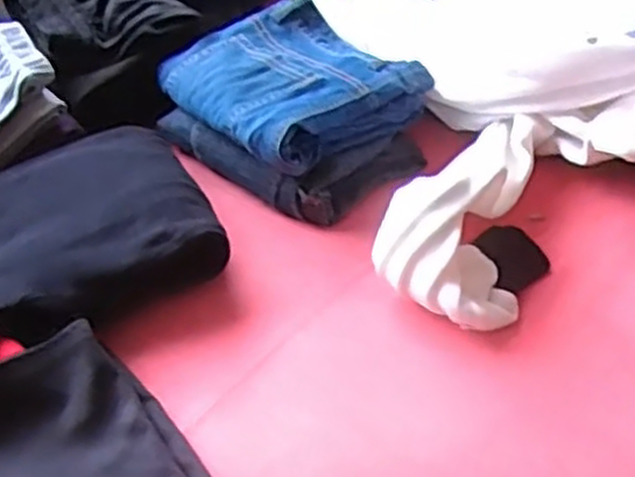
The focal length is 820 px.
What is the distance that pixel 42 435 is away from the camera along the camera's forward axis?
0.617 meters

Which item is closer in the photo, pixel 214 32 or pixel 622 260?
pixel 622 260

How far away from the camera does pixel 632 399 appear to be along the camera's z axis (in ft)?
2.024

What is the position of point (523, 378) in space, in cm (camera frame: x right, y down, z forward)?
(15.6, 10.7, 64.2)

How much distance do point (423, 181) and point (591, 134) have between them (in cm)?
18.5

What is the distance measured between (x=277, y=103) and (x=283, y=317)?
207 millimetres

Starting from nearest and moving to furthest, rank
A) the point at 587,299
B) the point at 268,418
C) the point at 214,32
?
the point at 268,418 → the point at 587,299 → the point at 214,32

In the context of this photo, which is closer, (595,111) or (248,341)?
(248,341)

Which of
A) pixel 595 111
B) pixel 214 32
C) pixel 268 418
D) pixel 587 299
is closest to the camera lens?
pixel 268 418

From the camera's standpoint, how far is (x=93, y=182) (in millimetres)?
717

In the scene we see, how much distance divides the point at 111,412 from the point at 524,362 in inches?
12.80

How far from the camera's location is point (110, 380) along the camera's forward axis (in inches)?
25.02

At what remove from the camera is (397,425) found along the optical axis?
0.627m

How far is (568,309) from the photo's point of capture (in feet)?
2.297

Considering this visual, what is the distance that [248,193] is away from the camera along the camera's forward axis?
83.2 cm

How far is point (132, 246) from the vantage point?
0.695 meters

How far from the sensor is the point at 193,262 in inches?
27.88

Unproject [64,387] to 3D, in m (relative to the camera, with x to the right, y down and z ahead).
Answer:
(-0.201, 0.118, 0.637)

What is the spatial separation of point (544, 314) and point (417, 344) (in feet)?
0.360

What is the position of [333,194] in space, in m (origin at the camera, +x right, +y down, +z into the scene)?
(0.015, -0.043, 0.798)

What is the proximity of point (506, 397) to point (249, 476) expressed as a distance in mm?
201

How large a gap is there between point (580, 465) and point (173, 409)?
301mm
